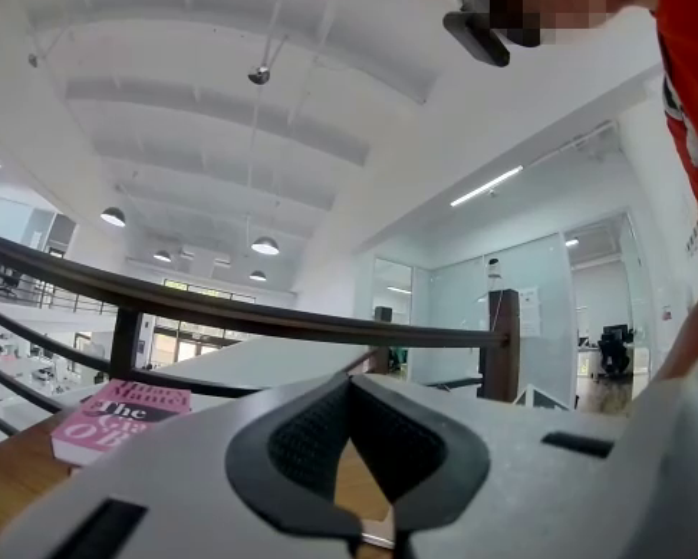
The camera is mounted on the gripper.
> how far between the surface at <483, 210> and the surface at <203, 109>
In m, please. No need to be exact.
4.8 m
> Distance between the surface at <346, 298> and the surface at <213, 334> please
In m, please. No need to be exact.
4.5 m
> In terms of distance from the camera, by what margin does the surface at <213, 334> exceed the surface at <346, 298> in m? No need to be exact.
1.8 m
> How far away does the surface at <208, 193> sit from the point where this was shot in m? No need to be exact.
4.4 m
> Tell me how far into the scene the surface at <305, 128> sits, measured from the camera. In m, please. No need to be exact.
3.0 m
